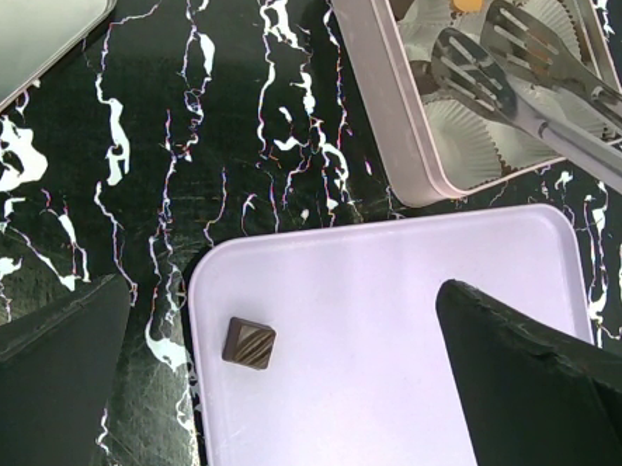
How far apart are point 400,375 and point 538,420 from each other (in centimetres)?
29.0

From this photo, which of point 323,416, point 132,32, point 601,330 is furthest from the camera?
point 601,330

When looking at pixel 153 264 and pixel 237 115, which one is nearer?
pixel 153 264

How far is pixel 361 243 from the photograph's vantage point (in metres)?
0.373

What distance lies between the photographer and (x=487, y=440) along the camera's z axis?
0.117m

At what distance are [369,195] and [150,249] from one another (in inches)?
6.03

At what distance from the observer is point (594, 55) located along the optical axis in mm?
422

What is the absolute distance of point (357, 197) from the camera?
1.244 ft

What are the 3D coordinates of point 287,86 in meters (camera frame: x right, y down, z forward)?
(-0.016, -0.099, 0.367)

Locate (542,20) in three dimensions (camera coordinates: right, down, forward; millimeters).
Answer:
(182, -168, 432)

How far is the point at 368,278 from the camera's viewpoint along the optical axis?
1.224 feet

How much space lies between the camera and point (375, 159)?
38.8cm

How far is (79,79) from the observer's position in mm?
314

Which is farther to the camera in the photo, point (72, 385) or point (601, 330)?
point (601, 330)

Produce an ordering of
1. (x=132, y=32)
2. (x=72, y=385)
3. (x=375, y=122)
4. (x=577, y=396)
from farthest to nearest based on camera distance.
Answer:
(x=375, y=122) > (x=132, y=32) > (x=72, y=385) > (x=577, y=396)

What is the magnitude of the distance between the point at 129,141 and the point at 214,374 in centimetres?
14.8

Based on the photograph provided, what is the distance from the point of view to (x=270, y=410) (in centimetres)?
33.7

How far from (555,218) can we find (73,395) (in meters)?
0.407

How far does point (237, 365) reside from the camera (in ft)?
1.087

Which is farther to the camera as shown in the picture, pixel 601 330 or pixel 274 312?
pixel 601 330

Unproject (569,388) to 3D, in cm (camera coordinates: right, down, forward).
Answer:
(3.9, 2.3, 8.4)

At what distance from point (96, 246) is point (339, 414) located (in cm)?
18.4
